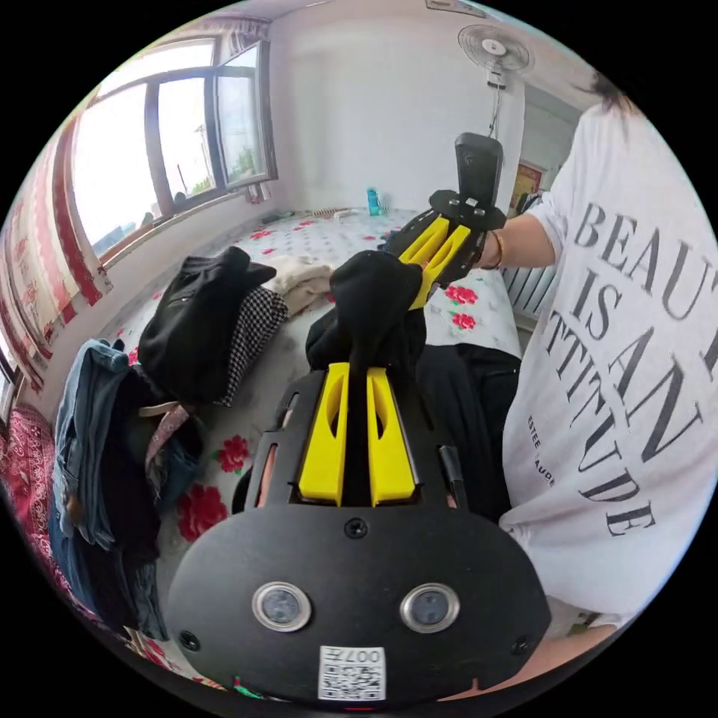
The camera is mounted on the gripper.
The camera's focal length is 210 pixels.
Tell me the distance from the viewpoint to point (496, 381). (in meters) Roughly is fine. 0.52
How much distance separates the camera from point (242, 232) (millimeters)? 1598
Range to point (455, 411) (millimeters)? 445
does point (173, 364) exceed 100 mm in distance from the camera Yes
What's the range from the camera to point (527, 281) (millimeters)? 1630
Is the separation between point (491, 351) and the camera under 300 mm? No
